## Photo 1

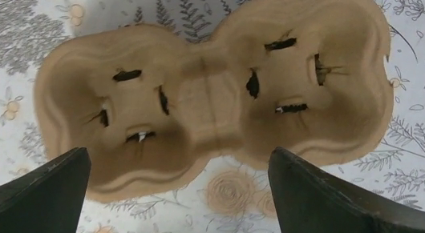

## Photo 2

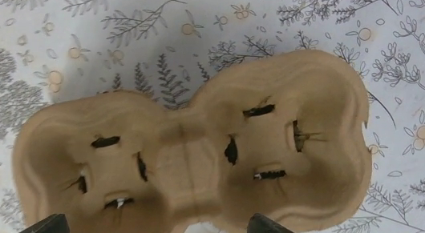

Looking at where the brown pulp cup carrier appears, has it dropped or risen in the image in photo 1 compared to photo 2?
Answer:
risen
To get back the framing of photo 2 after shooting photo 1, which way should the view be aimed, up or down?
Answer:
up
